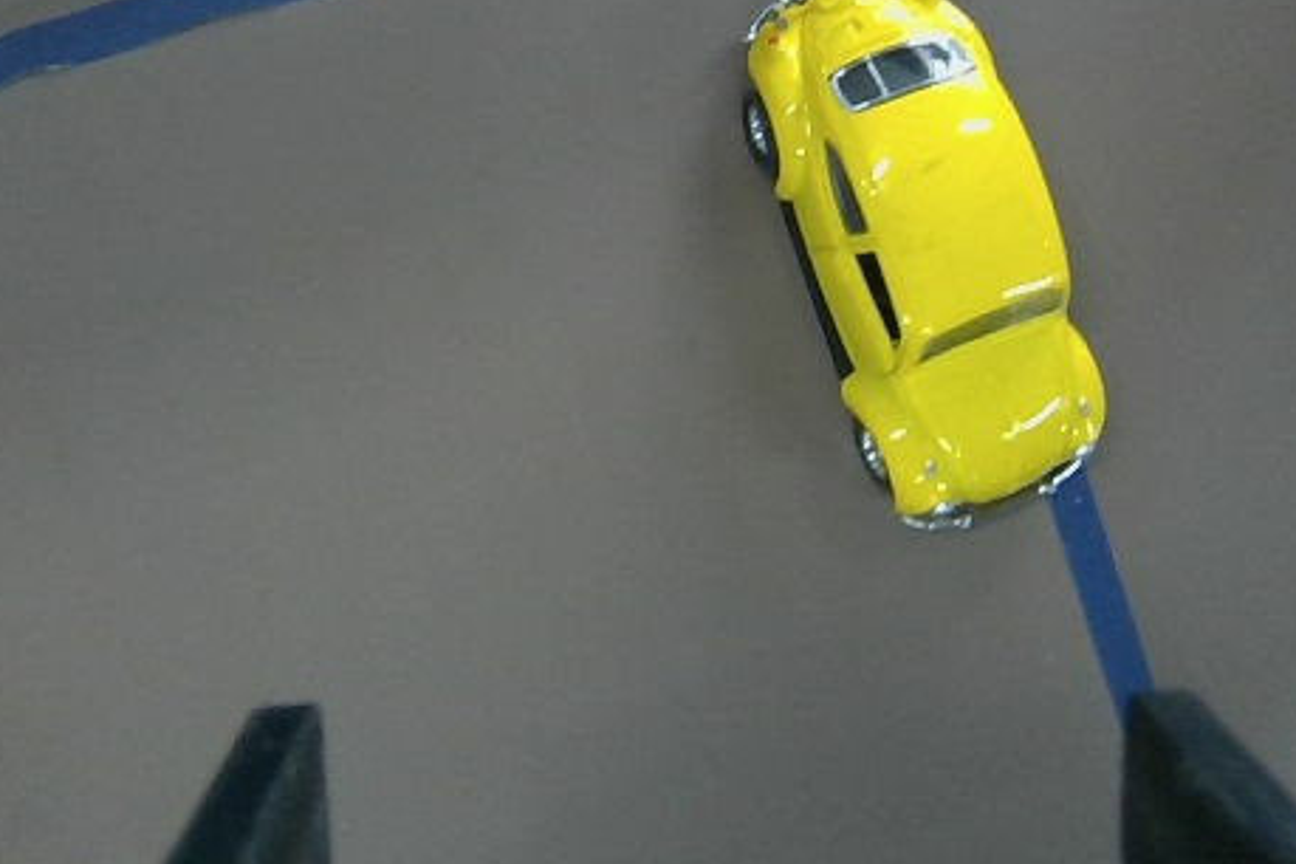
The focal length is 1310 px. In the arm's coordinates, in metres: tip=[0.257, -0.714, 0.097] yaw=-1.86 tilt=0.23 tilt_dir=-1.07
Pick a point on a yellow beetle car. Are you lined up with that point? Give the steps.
Yellow beetle car: at (885, 128)
Going straight down, the gripper lands at: (594, 568)
Error right in the image ≈ 0.048 m
Error up in the image ≈ 0.083 m
Image right, in the arm's axes = (cos(yaw), sin(yaw)) = (cos(-1.86), sin(-1.86)) = (-0.285, -0.958)
Image up, in the arm's axes = (-sin(yaw), cos(yaw)) = (0.958, -0.285)
Move = error right · image right + error up · image up = 0.048 · (-0.285, -0.958) + 0.083 · (0.958, -0.285) = (0.066, -0.070) m
Target = tip + move = (0.257, -0.714) + (0.066, -0.070) = (0.323, -0.784) m
Length of the move = √(0.066² + (-0.070)²) = 0.096 m
Lined up (within 0.02 m)? 0.096 ≥ 0.02, so no
